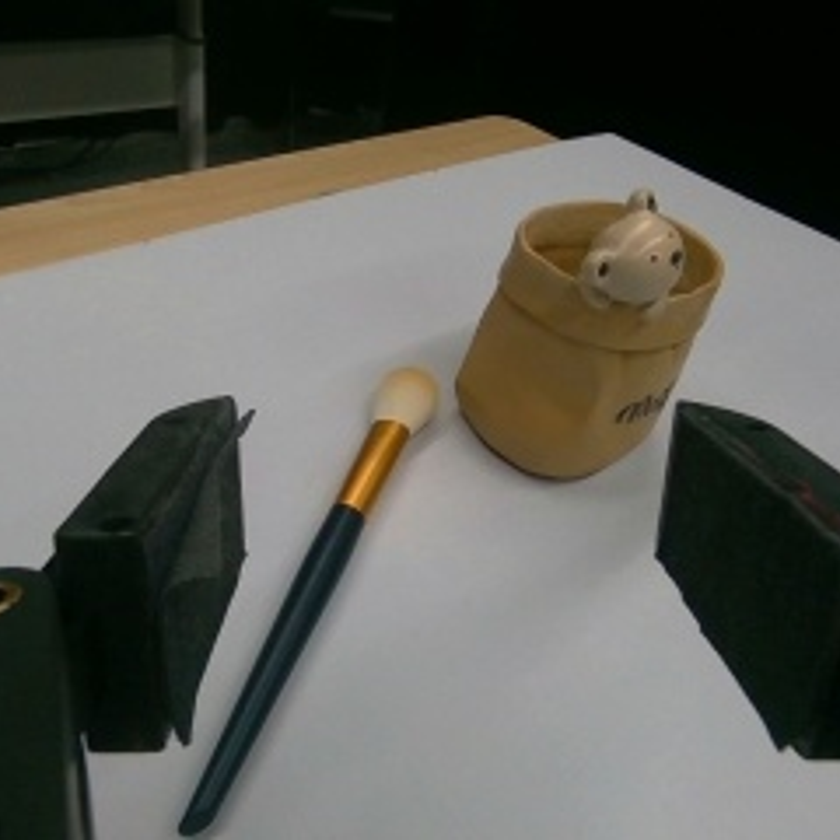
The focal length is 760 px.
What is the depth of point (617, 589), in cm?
25.0
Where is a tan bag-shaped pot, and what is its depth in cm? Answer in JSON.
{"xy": [572, 369], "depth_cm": 25.4}
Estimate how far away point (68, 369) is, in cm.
29.5
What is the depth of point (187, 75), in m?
1.57
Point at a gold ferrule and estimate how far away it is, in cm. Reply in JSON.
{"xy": [386, 442], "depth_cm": 26.9}
